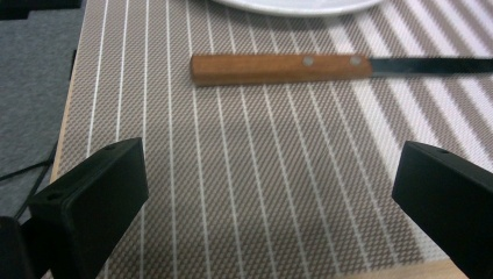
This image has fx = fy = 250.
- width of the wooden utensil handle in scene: 0.6 inches
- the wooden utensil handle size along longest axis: 4.0 inches
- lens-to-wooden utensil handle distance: 5.1 inches
